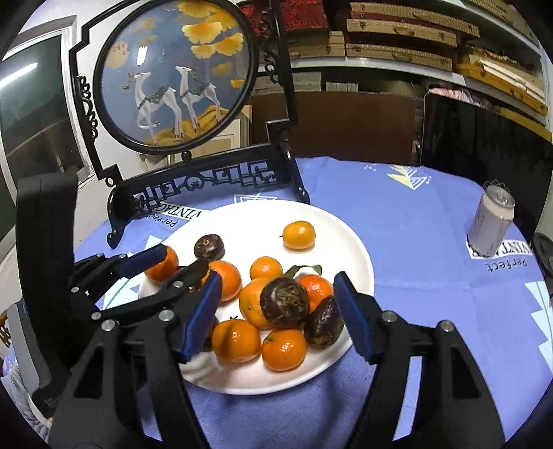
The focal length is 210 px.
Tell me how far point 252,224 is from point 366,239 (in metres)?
0.162

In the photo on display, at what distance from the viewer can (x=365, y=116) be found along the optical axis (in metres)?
0.836

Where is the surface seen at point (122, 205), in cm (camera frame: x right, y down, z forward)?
(-31.6, -2.8, 35.1)

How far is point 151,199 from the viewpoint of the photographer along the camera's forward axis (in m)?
0.367

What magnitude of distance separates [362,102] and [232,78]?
2.508ft

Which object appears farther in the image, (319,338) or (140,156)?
(140,156)

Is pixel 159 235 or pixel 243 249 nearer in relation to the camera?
pixel 243 249

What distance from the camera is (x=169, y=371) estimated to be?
0.046m

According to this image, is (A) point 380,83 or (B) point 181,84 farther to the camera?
(A) point 380,83

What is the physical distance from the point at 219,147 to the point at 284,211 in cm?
99.6

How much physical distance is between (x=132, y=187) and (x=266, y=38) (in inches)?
14.27

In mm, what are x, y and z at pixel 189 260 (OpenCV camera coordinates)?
(-116, 56, 262)

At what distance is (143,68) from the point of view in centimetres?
23.3

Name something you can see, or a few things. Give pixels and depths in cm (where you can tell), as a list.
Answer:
- mandarins (256, 304): 16.3 cm
- plate (356, 249): 21.8 cm
- dark water chestnut (284, 301)

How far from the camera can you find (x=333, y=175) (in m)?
0.426

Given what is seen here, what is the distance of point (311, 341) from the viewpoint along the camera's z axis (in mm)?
138

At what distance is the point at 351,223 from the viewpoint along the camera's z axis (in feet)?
0.991

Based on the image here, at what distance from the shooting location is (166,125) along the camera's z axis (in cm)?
30.1
